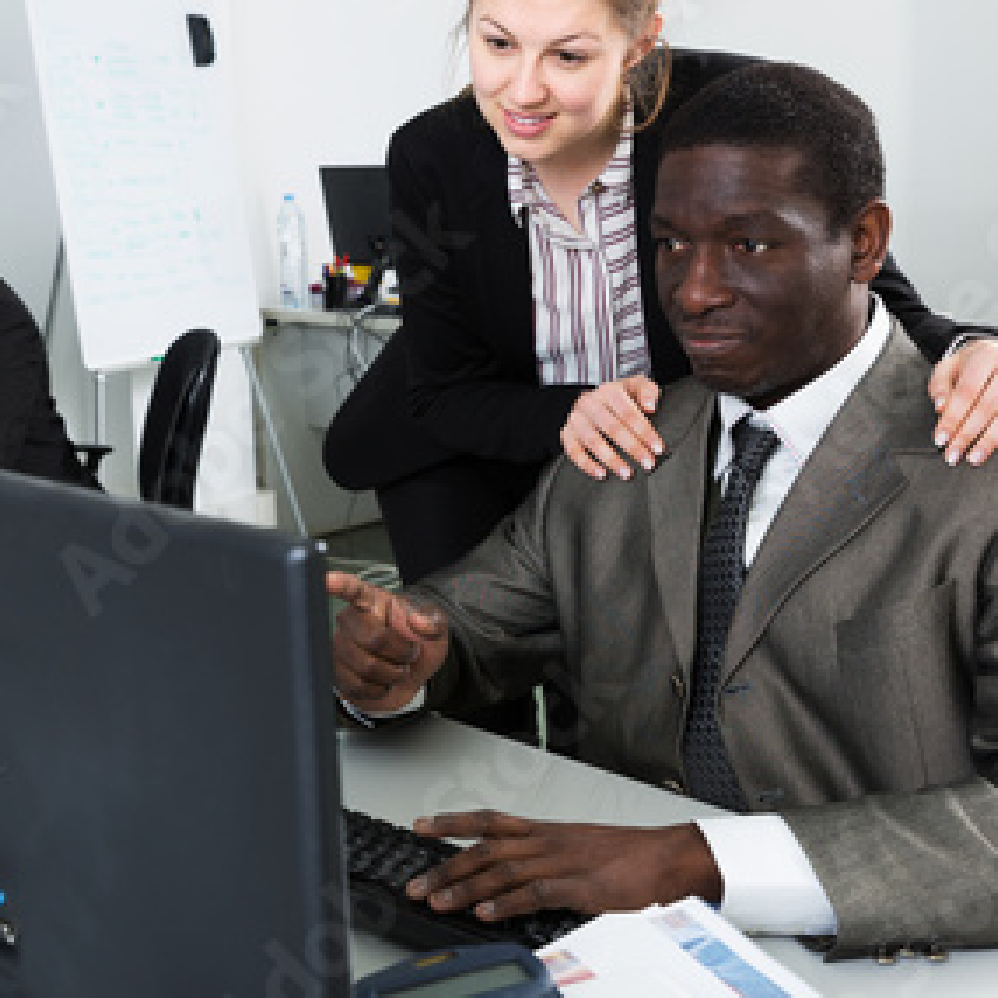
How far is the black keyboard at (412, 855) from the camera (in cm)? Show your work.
Edge pixels: (344, 830), (591, 918)
Actual size ≈ 18.4 cm
Apparent size = √((591 - 344)² + (918 - 830)²) = 262 px
Focal length ≈ 1440 px
Depth = focal length · actual size / apparent size = 1440 · 18.4 / 262 = 101.1 cm
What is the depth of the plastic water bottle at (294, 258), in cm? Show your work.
Edge pixels: (287, 193), (296, 308)
Actual size ≈ 37.8 cm
Apparent size = √((296 - 287)² + (308 - 193)²) = 115 px
Depth = focal length · actual size / apparent size = 1440 · 37.8 / 115 = 473.3 cm
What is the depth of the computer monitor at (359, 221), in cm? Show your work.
Edge pixels: (351, 164), (361, 264)
Actual size ≈ 30.8 cm
Apparent size = √((361 - 351)² + (264 - 164)²) = 100 px
Depth = focal length · actual size / apparent size = 1440 · 30.8 / 100 = 443.5 cm
